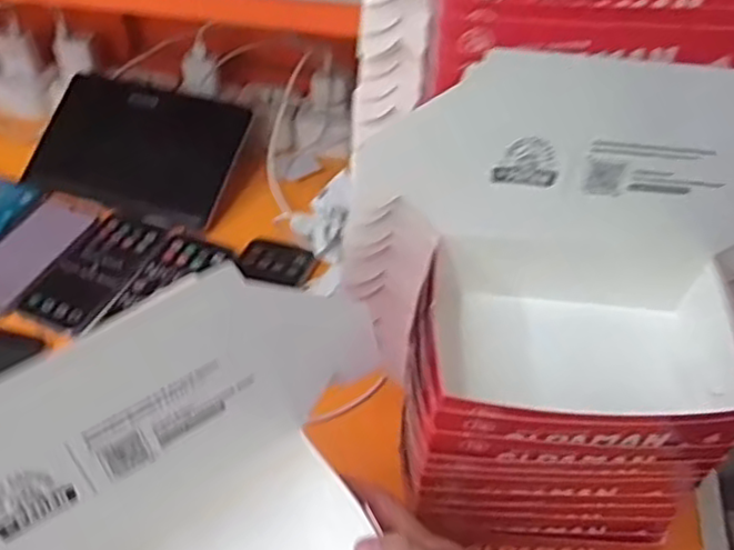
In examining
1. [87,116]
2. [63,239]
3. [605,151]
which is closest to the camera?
[605,151]

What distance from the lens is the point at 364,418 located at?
61.9 cm

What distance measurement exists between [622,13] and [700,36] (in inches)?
1.73

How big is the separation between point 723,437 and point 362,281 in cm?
24.0

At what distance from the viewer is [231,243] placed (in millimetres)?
806

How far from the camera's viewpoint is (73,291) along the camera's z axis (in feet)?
2.445

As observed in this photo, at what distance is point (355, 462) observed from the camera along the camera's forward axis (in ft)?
2.005

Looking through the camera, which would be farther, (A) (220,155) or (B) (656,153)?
(A) (220,155)

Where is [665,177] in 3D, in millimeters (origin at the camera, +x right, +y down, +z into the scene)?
(174, -58, 446)

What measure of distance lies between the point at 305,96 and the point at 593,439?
2.051 ft

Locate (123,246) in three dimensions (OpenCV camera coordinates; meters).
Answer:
(-0.264, -0.032, 0.800)

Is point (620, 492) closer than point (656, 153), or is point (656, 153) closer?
point (656, 153)

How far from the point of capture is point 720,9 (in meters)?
0.391

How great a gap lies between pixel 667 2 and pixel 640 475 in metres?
0.275

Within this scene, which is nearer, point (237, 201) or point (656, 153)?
point (656, 153)

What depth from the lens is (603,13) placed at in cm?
40.1

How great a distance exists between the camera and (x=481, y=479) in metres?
0.483

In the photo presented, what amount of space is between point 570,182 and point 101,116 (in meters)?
0.660

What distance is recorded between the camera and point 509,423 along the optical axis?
1.398 ft

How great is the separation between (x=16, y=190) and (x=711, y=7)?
75.1 centimetres

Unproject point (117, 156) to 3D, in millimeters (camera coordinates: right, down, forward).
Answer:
(-309, -147, 907)

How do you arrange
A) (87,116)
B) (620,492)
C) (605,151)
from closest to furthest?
1. (605,151)
2. (620,492)
3. (87,116)

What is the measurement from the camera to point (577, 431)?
428 mm
